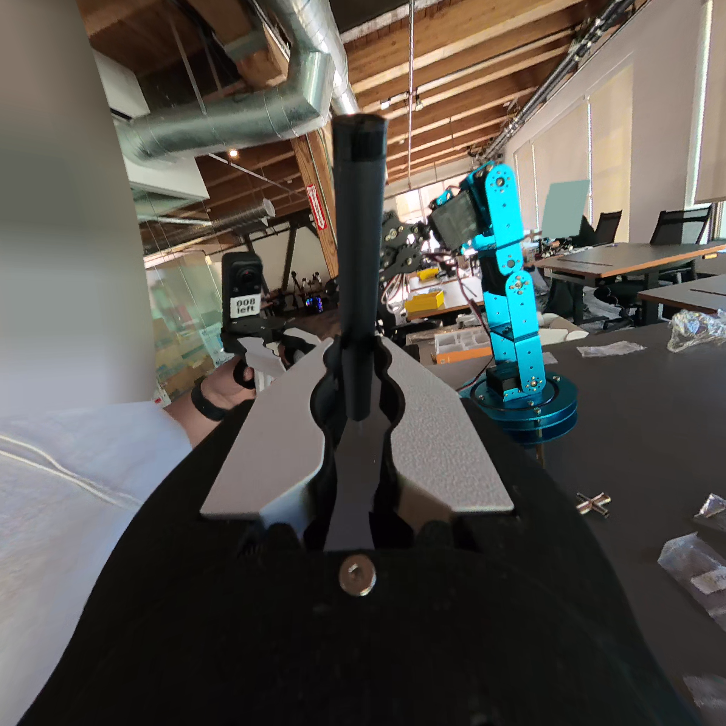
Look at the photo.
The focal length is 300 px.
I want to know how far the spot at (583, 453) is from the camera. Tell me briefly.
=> Measured from the camera, the spot at (583, 453) is 33.3 cm away.
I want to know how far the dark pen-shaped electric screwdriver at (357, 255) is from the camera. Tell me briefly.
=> Measured from the camera, the dark pen-shaped electric screwdriver at (357, 255) is 10.8 cm away.
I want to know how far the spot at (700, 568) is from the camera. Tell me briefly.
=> Measured from the camera, the spot at (700, 568) is 21.1 cm away.
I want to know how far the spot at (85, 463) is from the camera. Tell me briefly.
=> Measured from the camera, the spot at (85, 463) is 24.8 cm away.
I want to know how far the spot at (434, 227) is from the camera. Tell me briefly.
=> Measured from the camera, the spot at (434, 227) is 28.6 cm away.
